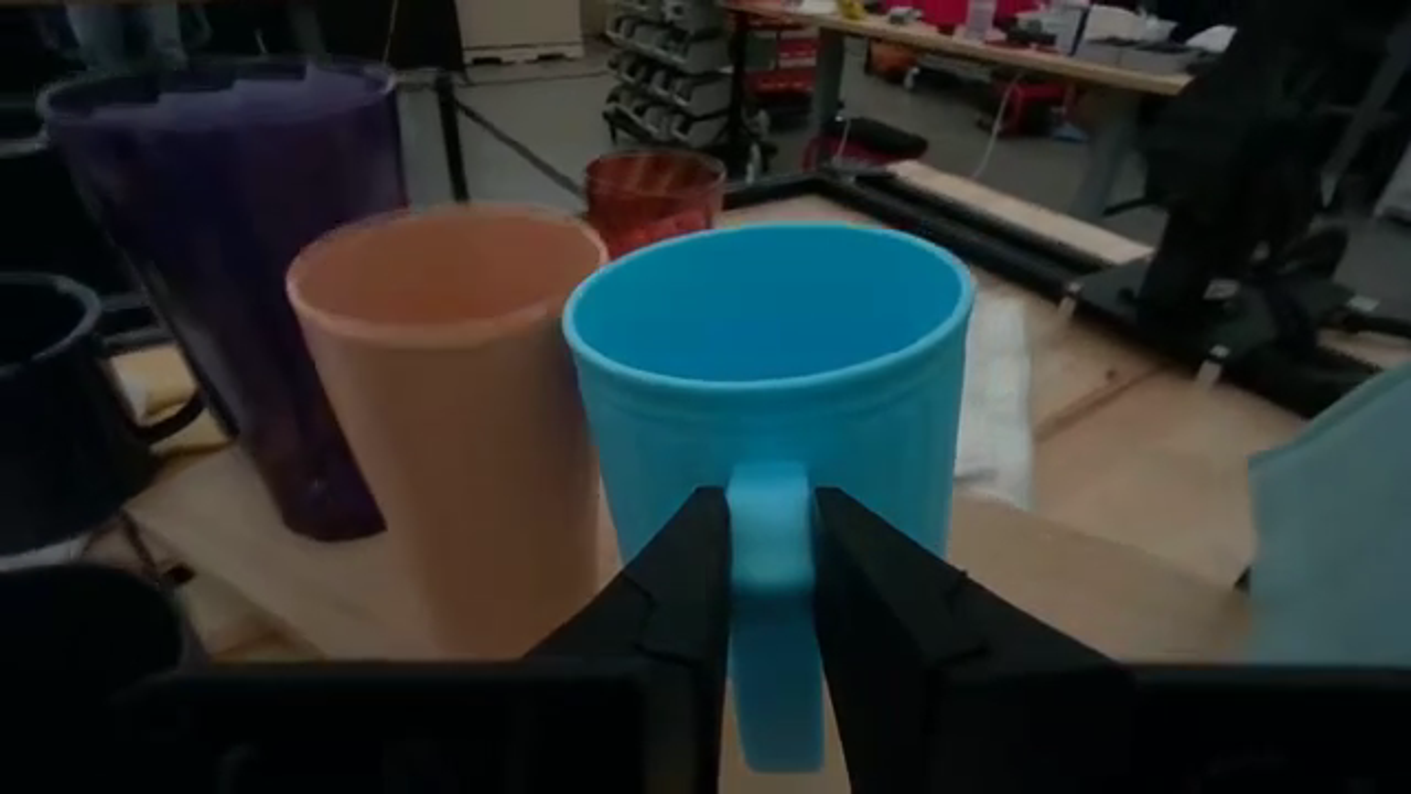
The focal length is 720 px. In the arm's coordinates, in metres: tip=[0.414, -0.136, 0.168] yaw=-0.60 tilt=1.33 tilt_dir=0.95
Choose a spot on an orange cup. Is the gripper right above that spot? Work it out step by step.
Orange cup: at (428, 290)
Going straight down, the gripper lands at: (775, 528)
Gap right in the image ≈ -0.091 m
Gap up in the image ≈ 0.112 m
Image right, in the arm's axes = (cos(yaw), sin(yaw)) = (cos(-0.60), sin(-0.60)) = (0.825, -0.565)
Image up, in the arm's axes = (-sin(yaw), cos(yaw)) = (0.565, 0.825)
Move = gap right × image right + gap up × image up = -0.091 × (0.825, -0.565) + 0.112 × (0.565, 0.825) = (-0.012, 0.144) m
Goal = tip + move = (0.414, -0.136) + (-0.012, 0.144) = (0.402, 0.008) m
Distance to move = √((-0.012)² + 0.144²) = 0.144 m
Lined up (within 0.02 m)? 0.144 ≥ 0.02, so no
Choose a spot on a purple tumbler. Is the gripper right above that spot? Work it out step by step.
Purple tumbler: at (232, 155)
Going straight down, the gripper lands at: (775, 528)
Gap right in the image ≈ -0.137 m
Gap up in the image ≈ 0.106 m
Image right, in the arm's axes = (cos(yaw), sin(yaw)) = (cos(-0.60), sin(-0.60)) = (0.825, -0.565)
Image up, in the arm's axes = (-sin(yaw), cos(yaw)) = (0.565, 0.825)
Move = gap right × image right + gap up × image up = -0.137 × (0.825, -0.565) + 0.106 × (0.565, 0.825) = (-0.053, 0.165) m
Goal = tip + move = (0.414, -0.136) + (-0.053, 0.165) = (0.361, 0.029) m
Distance to move = √((-0.053)² + 0.165²) = 0.173 m
Lined up (within 0.02 m)? 0.173 ≥ 0.02, so no
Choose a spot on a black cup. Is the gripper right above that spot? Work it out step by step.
Black cup: at (76, 444)
Going straight down, the gripper lands at: (775, 528)
Gap right in the image ≈ -0.270 m
Gap up in the image ≈ 0.161 m
Image right, in the arm's axes = (cos(yaw), sin(yaw)) = (cos(-0.60), sin(-0.60)) = (0.825, -0.565)
Image up, in the arm's axes = (-sin(yaw), cos(yaw)) = (0.565, 0.825)
Move = gap right × image right + gap up × image up = -0.270 × (0.825, -0.565) + 0.161 × (0.565, 0.825) = (-0.132, 0.285) m
Goal = tip + move = (0.414, -0.136) + (-0.132, 0.285) = (0.282, 0.149) m
Distance to move = √((-0.132)² + 0.285²) = 0.314 m
Lined up (within 0.02 m)? 0.314 ≥ 0.02, so no
